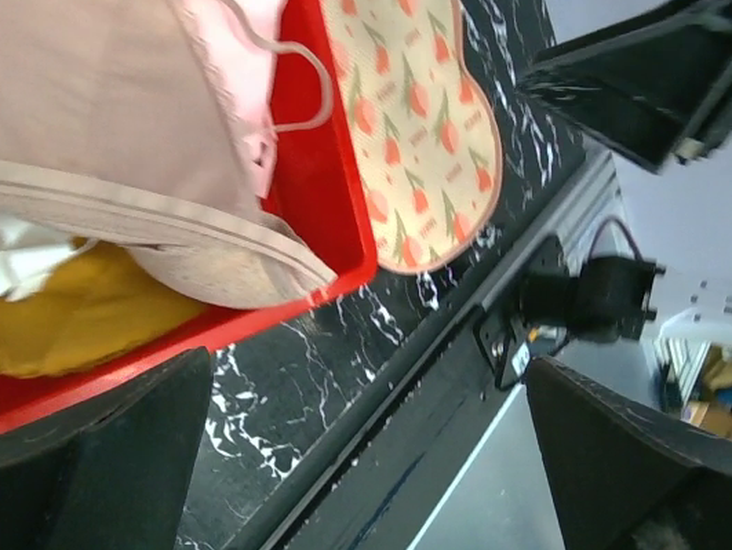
<question>Is the yellow cloth near [66, 312] less than 40 cm out from the lens?
(A) Yes (B) No</question>
<answer>A</answer>
<question>From where this photo was taken, how far away is the spot at pixel [310, 259]?
(A) 27.1 cm (B) 14.3 cm</question>
<answer>A</answer>
<question>I need to know which is nearer the camera, the spot at pixel [626, 488] or the spot at pixel [612, 93].
(A) the spot at pixel [612, 93] (B) the spot at pixel [626, 488]</question>
<answer>B</answer>
<question>The spot at pixel [586, 323]: less than 30 cm from camera?
(A) Yes (B) No</question>
<answer>B</answer>
